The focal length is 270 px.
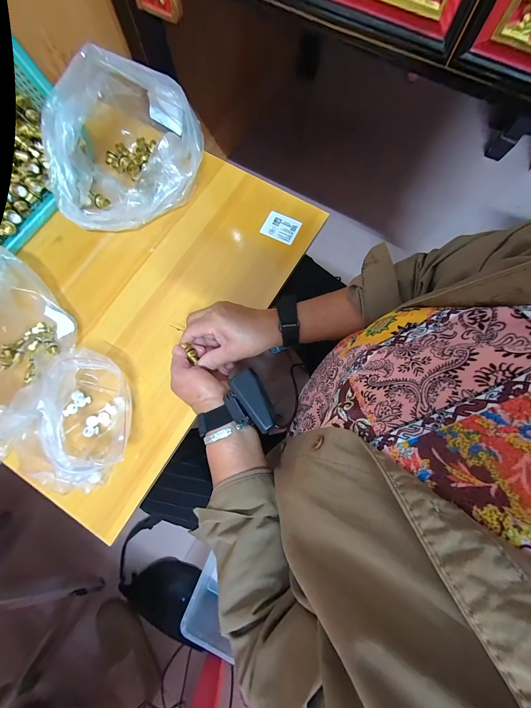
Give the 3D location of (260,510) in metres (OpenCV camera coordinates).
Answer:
(-0.005, 0.156, 0.266)

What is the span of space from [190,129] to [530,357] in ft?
1.644

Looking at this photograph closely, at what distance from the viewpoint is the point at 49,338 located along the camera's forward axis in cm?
41.0

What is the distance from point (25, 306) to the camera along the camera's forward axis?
1.258 feet

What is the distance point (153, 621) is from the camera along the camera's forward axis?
712 millimetres

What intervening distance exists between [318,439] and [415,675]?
12.7 centimetres

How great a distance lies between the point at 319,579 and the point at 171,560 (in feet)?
2.799

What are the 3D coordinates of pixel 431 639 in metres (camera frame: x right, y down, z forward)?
(0.071, 0.121, 0.114)

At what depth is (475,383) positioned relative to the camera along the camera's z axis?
160 mm

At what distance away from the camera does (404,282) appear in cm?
32.7

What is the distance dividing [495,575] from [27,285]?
550 mm

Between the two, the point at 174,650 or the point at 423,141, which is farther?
the point at 423,141

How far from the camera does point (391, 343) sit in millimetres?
210

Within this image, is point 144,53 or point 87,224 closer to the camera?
point 87,224

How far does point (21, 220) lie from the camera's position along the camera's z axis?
0.443m

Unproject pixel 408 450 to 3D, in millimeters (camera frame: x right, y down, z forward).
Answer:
(89, 60, 167)

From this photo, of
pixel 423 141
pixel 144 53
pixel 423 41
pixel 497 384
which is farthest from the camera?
pixel 423 141

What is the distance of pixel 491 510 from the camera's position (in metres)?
0.125

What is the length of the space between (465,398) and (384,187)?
47.09 inches

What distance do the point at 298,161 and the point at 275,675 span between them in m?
1.191

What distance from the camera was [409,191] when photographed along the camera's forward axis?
1098 millimetres

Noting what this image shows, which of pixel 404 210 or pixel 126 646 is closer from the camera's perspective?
pixel 126 646

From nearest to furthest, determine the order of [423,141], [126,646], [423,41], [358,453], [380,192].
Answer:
[358,453]
[423,41]
[126,646]
[423,141]
[380,192]
